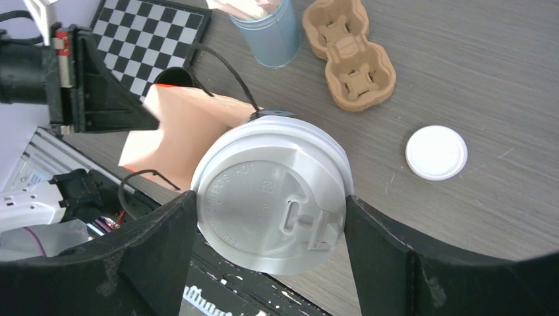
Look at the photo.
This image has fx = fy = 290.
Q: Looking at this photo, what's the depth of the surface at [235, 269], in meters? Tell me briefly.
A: In this image, the depth of the surface at [235, 269] is roughly 0.556m.
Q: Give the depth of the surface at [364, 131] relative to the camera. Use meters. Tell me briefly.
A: The surface at [364, 131] sits 0.535m from the camera.
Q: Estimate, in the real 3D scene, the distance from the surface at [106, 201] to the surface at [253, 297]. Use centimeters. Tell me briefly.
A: The direct distance between the surface at [106, 201] and the surface at [253, 297] works out to 35.5cm.
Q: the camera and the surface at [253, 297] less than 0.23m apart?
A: Nope.
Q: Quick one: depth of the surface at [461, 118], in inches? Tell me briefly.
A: Seen from the camera, the surface at [461, 118] lies at a depth of 19.6in.
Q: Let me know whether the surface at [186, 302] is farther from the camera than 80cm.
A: Nope.
